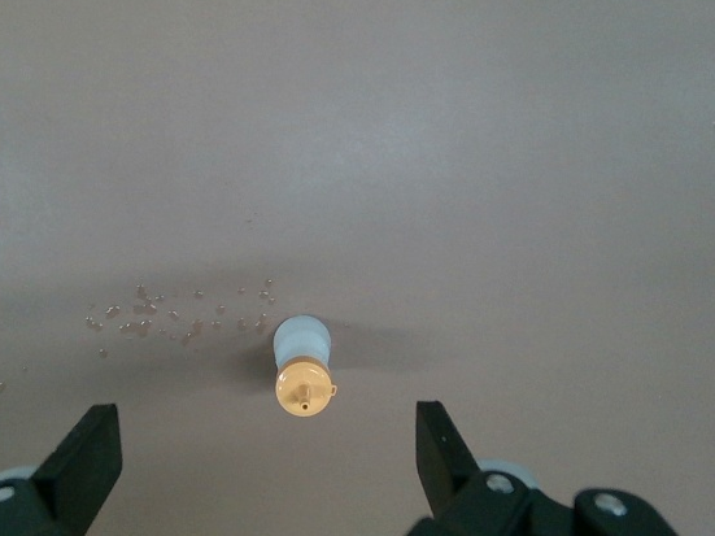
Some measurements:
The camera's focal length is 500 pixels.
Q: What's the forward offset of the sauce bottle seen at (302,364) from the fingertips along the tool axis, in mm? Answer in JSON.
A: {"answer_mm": 295}
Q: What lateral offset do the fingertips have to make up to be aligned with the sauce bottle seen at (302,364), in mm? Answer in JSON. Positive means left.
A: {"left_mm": -14}
